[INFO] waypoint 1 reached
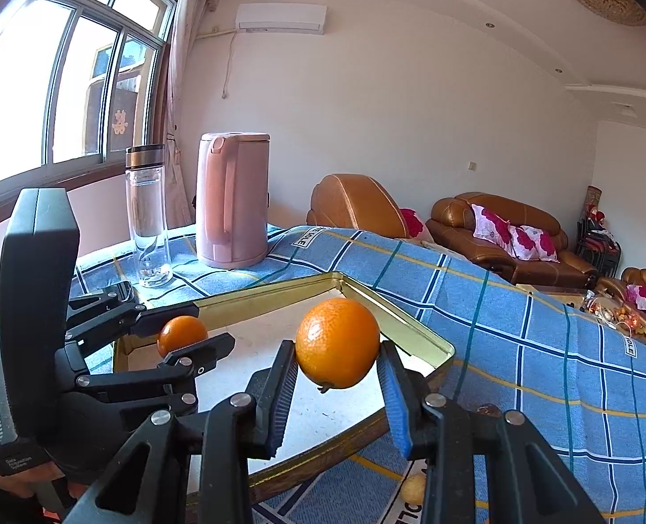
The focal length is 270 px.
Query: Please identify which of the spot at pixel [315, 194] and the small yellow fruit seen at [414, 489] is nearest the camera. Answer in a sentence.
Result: I'd say the small yellow fruit seen at [414, 489].
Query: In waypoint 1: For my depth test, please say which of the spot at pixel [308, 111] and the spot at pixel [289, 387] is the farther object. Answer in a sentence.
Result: The spot at pixel [308, 111] sits farther back.
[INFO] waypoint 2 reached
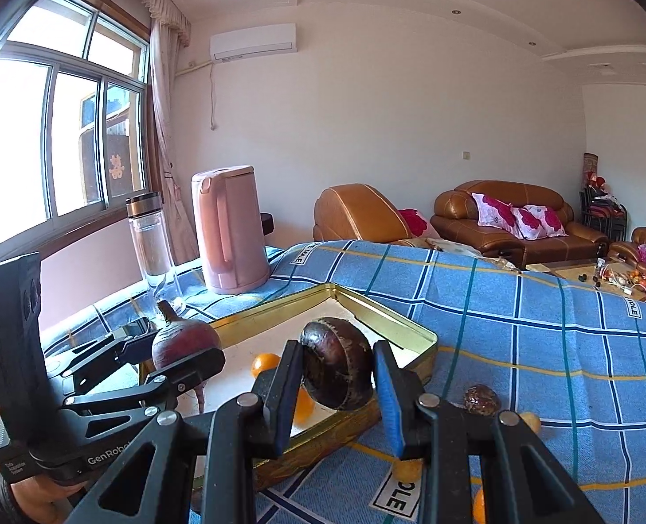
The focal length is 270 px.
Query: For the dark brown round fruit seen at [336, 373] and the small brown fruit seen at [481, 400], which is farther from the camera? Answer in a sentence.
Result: The more distant is the small brown fruit.
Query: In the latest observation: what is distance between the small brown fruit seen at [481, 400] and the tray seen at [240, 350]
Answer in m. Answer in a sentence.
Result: They're about 0.28 meters apart.
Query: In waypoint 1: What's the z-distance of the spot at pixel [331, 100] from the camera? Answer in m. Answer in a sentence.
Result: The spot at pixel [331, 100] sits about 2.14 meters away.
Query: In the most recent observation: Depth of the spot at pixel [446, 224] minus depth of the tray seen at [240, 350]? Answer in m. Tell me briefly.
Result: Around 1.96 meters deeper.
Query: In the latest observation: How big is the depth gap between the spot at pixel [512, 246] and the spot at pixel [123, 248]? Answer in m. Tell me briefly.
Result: Roughly 0.45 meters.
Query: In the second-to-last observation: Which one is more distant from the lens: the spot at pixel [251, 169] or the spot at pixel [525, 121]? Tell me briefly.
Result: The spot at pixel [525, 121], I'd say.
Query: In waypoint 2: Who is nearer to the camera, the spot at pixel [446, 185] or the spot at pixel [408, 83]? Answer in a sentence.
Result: That would be the spot at pixel [408, 83].
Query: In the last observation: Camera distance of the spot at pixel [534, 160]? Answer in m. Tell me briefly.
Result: Looks like 2.44 meters.
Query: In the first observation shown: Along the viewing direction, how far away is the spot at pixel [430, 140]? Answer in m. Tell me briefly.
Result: 2.32 meters or so.
